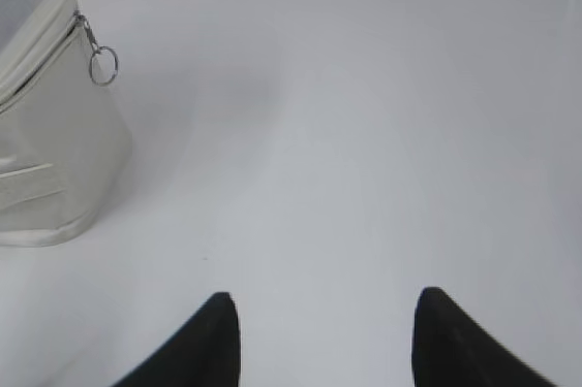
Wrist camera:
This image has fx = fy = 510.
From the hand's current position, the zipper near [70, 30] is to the left.
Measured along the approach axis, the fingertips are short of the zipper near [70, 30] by 0.270 meters.
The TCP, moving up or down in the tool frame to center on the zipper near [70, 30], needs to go 0.050 meters up.
